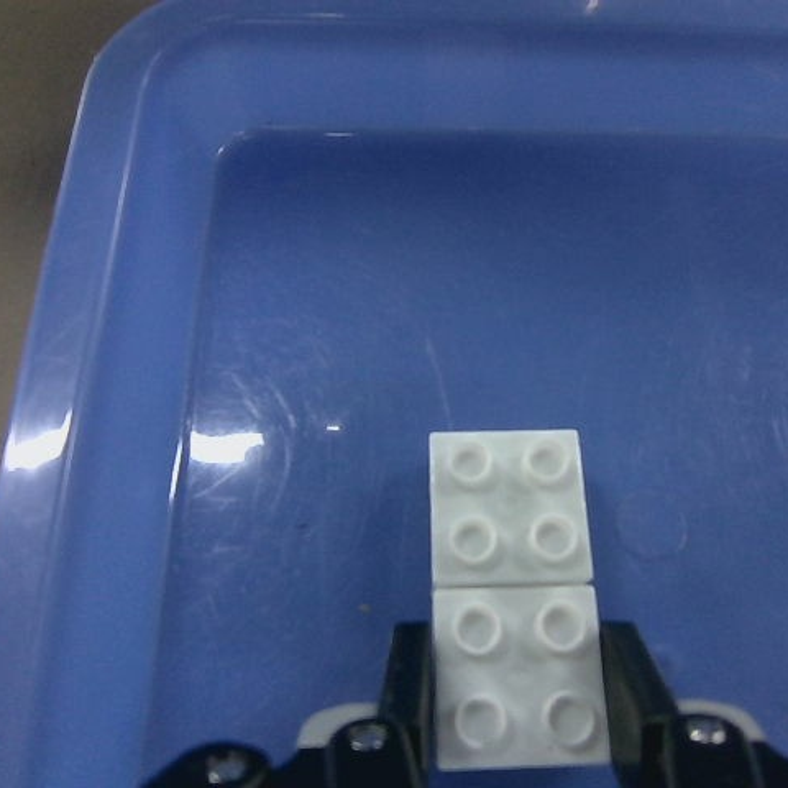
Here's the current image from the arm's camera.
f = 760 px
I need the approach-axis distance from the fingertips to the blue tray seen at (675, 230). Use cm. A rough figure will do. 6 cm in the pointing direction.
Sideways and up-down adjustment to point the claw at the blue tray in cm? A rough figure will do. Just 5 cm to the right and 10 cm up.
